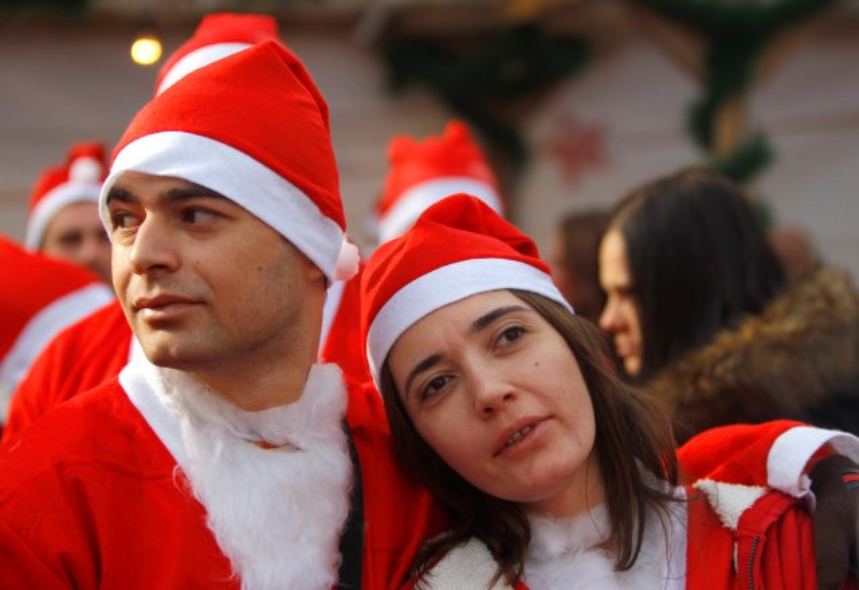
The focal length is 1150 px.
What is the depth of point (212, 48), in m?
3.248
